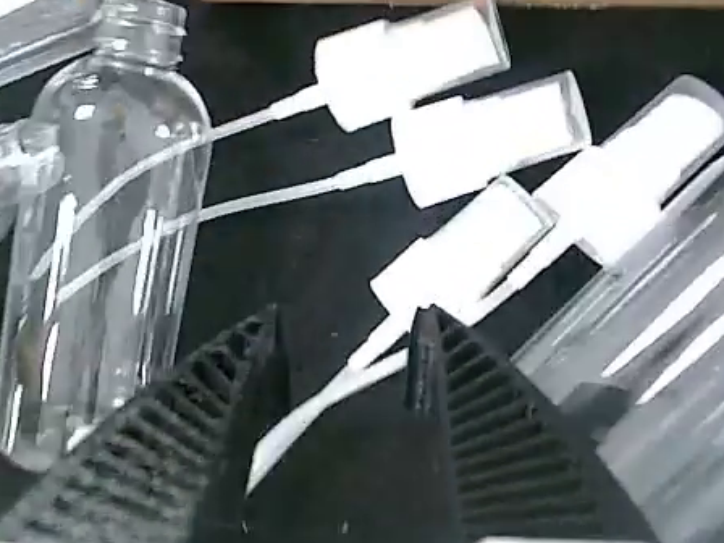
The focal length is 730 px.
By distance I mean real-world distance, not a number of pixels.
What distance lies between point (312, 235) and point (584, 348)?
7.3 cm

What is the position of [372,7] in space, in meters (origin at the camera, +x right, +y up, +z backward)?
(0.003, 0.068, -0.186)

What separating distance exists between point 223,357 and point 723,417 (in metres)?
0.118

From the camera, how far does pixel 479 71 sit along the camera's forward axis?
0.578 feet

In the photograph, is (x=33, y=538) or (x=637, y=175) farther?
(x=637, y=175)

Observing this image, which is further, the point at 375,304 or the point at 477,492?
the point at 375,304

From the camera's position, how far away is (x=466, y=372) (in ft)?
0.380

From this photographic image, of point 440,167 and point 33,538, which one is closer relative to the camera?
point 33,538

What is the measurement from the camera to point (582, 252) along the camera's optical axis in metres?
0.179

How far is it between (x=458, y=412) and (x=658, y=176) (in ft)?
0.311

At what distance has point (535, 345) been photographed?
0.182 metres

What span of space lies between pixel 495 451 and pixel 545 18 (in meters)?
0.118

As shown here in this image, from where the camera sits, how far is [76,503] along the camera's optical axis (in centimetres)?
8.9

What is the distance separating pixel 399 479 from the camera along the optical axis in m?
0.195

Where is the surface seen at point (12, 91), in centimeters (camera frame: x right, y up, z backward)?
(-10.3, 5.3, -21.0)

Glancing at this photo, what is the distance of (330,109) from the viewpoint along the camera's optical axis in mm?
186

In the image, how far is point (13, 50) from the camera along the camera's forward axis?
20.6 centimetres

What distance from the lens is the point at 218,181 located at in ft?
0.649

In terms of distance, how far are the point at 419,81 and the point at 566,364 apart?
3.04 inches

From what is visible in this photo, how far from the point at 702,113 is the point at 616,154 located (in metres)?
0.020

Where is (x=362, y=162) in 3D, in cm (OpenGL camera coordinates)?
(0.0, 2.8, -18.9)
